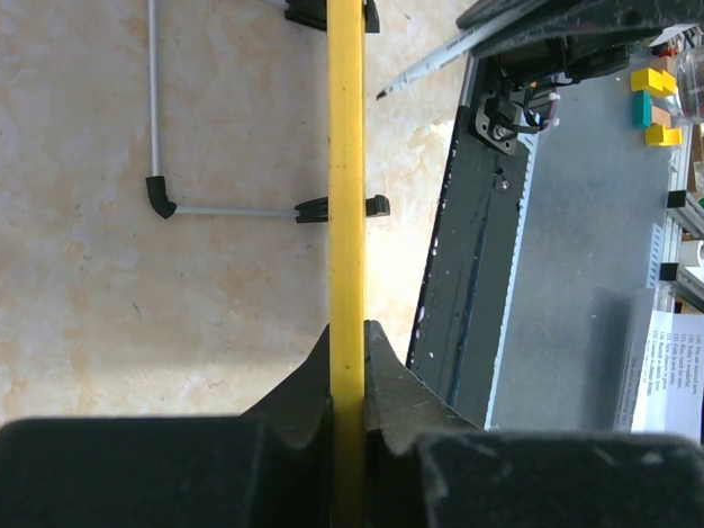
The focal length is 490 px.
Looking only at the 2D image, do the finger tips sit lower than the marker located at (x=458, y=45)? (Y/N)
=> Y
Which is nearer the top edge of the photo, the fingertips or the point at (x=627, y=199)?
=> the point at (x=627, y=199)
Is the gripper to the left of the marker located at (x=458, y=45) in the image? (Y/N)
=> Y
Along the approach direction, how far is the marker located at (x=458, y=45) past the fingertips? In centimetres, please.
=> 16.7 cm
